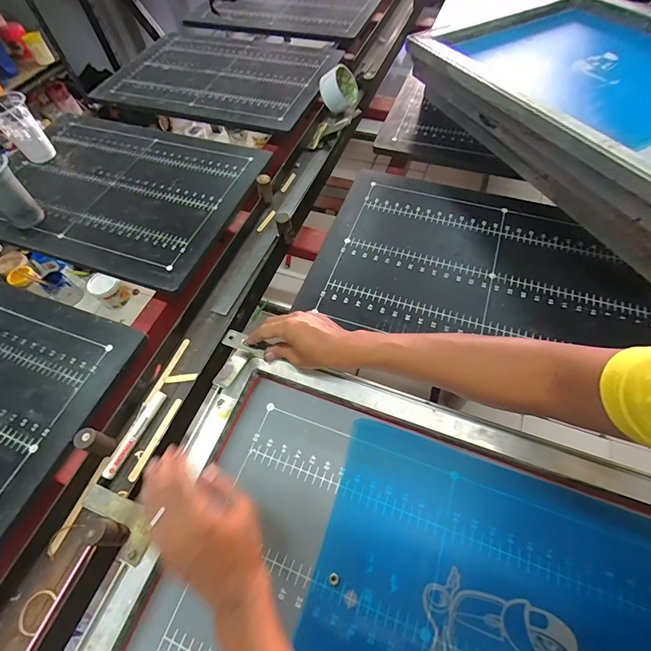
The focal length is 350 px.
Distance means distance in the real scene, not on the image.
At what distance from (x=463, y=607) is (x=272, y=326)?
0.369m

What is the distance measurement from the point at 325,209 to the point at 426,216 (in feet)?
0.995

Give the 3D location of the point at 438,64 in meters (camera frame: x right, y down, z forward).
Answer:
(0.215, -0.496, 0.672)

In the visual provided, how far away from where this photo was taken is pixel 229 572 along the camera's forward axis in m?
0.314

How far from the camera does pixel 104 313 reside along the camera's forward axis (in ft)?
5.592

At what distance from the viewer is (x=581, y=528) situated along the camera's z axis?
40.0cm

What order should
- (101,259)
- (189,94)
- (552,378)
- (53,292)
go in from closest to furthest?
(552,378)
(101,259)
(189,94)
(53,292)

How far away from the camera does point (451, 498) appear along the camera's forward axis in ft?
1.372

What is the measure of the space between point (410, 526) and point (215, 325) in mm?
389

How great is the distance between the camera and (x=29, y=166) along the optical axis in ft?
2.687

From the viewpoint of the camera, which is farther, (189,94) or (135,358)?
(189,94)

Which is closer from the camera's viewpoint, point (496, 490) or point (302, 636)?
point (302, 636)

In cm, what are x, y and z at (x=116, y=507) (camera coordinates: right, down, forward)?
(-23.5, 20.5, 39.9)

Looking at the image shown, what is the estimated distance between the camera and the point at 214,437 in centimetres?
44.0

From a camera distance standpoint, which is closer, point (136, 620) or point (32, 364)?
point (136, 620)

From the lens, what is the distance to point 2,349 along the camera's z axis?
1.842 ft

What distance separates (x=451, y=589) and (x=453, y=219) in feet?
1.828

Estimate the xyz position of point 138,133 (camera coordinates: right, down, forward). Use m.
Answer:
(-0.454, -0.466, 0.861)

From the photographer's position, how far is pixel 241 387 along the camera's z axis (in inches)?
18.85

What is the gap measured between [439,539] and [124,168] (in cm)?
91.6

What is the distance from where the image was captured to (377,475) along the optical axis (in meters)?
0.437

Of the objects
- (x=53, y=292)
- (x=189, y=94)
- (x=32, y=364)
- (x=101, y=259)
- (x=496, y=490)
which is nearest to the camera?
(x=496, y=490)

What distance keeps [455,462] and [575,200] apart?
477mm
